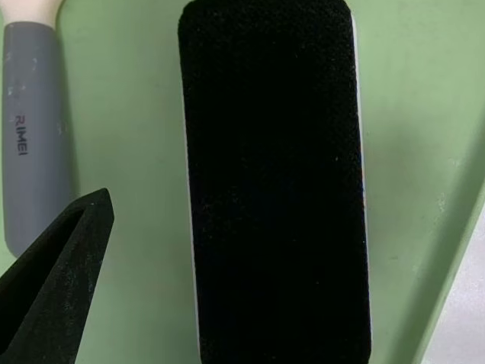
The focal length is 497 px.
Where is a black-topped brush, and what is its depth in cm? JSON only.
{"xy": [275, 100], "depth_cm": 15.7}
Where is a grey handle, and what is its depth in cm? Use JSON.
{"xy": [27, 139], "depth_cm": 16.8}
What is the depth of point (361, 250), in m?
0.157
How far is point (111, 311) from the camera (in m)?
0.191
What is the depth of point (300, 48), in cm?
15.5
